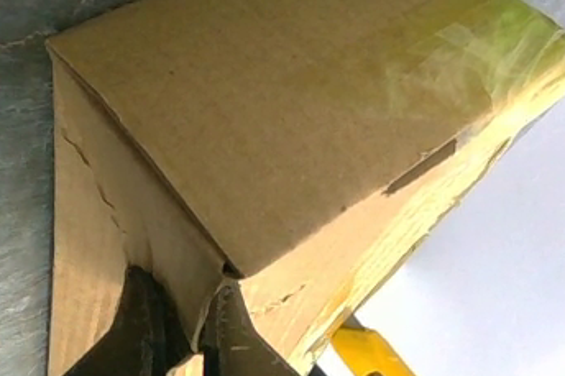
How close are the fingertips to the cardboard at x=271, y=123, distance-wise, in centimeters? about 5.9 centimeters
